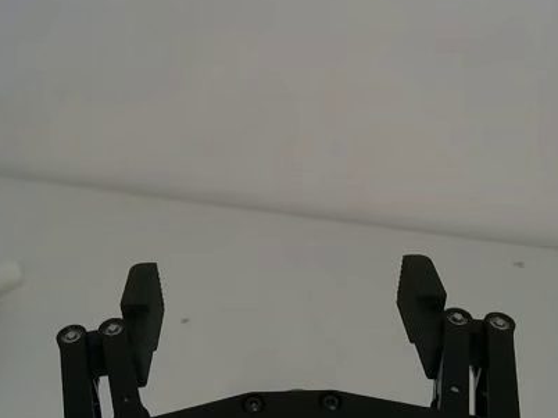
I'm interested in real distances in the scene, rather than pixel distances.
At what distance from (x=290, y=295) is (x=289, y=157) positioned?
0.137 metres

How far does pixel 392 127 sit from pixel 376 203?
0.247ft

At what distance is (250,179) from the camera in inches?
20.03

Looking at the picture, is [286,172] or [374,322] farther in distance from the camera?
[286,172]

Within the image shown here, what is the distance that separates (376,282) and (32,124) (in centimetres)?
35.0

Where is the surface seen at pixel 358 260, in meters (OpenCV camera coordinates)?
(0.066, 0.043, 0.455)

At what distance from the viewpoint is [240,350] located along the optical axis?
361mm

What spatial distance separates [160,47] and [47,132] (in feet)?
0.485

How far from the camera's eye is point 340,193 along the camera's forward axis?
504 millimetres

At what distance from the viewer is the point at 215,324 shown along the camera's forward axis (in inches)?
14.97

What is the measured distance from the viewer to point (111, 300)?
1.290ft

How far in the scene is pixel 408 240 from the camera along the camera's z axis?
19.08 inches

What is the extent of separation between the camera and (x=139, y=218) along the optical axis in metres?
0.483

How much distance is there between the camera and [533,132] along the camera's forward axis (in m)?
0.451

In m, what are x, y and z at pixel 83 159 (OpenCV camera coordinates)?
(-0.189, -0.048, 0.522)

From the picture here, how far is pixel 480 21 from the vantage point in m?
0.413

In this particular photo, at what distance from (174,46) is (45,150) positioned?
17.6 cm

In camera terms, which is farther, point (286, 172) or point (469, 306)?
point (286, 172)

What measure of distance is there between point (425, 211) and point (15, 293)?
0.350 meters

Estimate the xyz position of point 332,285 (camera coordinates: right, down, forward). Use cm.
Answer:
(4.1, 6.0, 42.5)

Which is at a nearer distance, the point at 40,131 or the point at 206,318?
the point at 206,318
